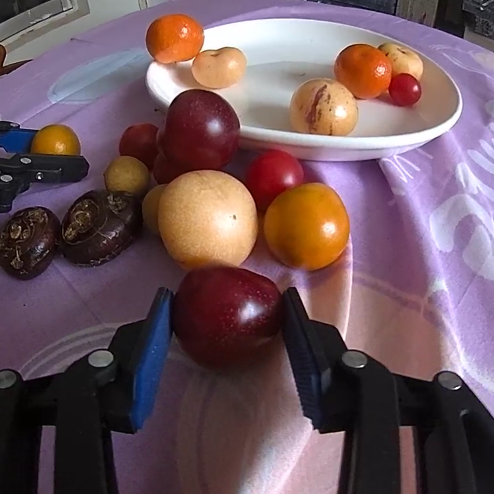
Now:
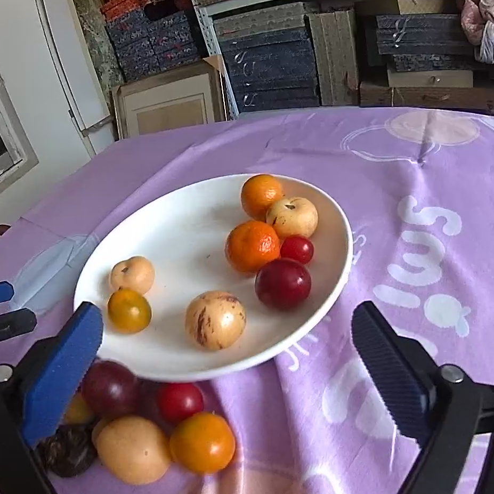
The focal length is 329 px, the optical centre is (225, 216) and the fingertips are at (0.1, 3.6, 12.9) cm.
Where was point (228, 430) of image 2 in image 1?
[343, 213]
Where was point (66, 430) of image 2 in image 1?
[105, 196]
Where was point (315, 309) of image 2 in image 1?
[430, 128]
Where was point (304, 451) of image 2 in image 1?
[428, 258]
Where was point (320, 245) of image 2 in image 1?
[423, 94]
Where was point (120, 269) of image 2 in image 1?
[208, 54]
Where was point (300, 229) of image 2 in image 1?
[410, 71]
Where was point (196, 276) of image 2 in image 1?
[289, 85]
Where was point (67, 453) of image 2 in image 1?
[99, 223]
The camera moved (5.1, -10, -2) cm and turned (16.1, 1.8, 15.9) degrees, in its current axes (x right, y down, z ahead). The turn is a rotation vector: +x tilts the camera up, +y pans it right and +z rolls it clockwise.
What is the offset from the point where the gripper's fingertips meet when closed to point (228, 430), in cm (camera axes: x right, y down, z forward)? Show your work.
In image 1: (343, 213)
Lens distortion: too large to triangulate
Depth by eye ≈ 16.0 cm
Right of the camera ≈ 0.2 cm
Down from the camera ≈ 12.3 cm
Offset = (right, down, depth) − fingertips = (0.2, 12.3, 16.0) − (0.1, 3.6, 12.9) = (0.1, 8.7, 3.1) cm
Is that point where the fingertips would close? no
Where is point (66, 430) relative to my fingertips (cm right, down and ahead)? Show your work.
In image 1: (105, 196)
Lens distortion: too large to triangulate
Depth by eye ≈ 17.6 cm
Right of the camera ≈ -11.3 cm
Down from the camera ≈ 15.2 cm
Offset = (right, down, depth) − fingertips = (-11.3, 15.2, 17.6) − (0.1, 3.6, 12.9) = (-11.4, 11.6, 4.7) cm
Is that point where the fingertips would close? no
